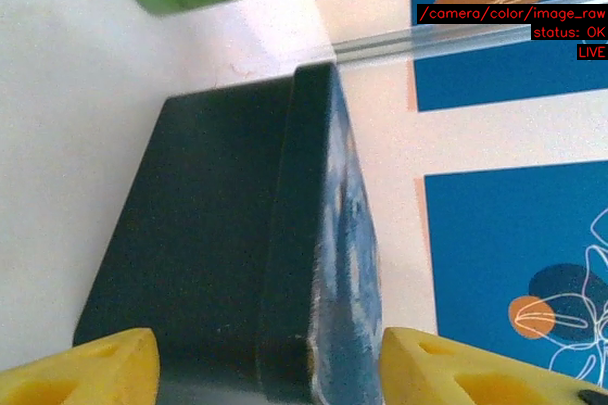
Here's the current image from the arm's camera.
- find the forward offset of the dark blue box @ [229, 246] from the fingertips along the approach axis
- 4.0 cm
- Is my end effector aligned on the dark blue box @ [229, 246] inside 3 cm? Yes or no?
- Yes
